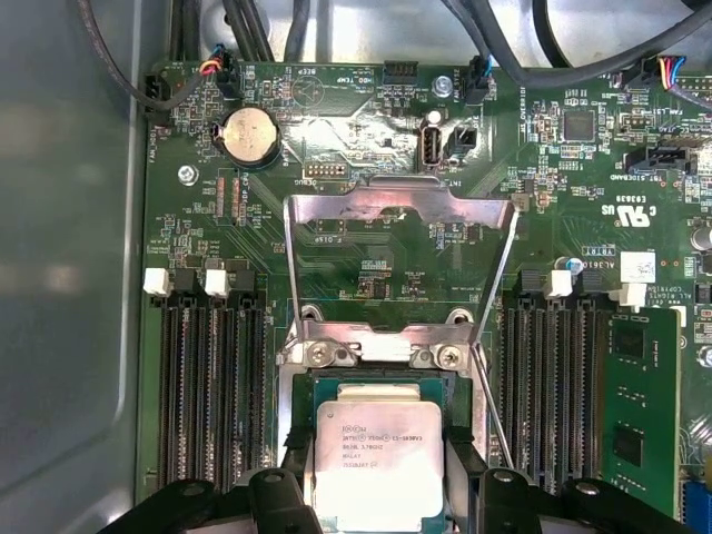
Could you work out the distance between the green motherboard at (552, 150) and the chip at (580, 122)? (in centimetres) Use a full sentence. The vector from the green motherboard at (552, 150) to the chip at (580, 122) has a length of 1.5 centimetres.
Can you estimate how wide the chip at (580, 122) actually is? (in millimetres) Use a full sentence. The chip at (580, 122) is roughly 12 millimetres across.
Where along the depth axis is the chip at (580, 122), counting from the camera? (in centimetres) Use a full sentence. Along the camera's viewing axis, the chip at (580, 122) is 16.5 centimetres out.
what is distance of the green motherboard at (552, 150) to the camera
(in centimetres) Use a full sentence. From the viewpoint of this photo, the green motherboard at (552, 150) is 16.5 centimetres away.
